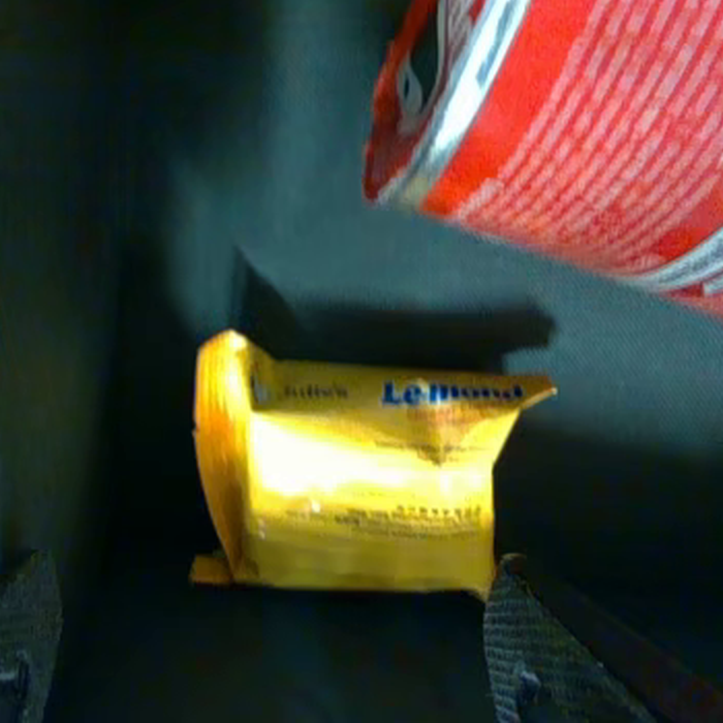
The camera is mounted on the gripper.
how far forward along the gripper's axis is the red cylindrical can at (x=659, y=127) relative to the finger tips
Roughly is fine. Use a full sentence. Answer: Measured along the approach axis, the fingertips are short of the red cylindrical can at (x=659, y=127) by 1 cm.
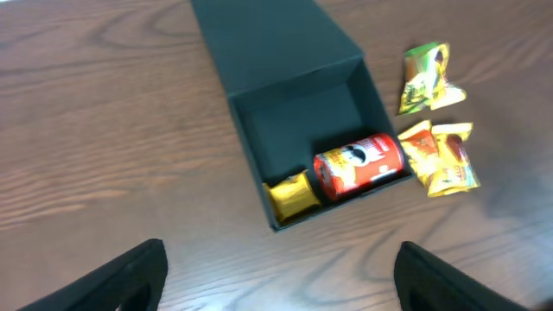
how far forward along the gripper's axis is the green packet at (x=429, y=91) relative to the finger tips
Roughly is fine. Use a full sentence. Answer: Measured along the approach axis, the fingertips are short of the green packet at (x=429, y=91) by 37 cm.
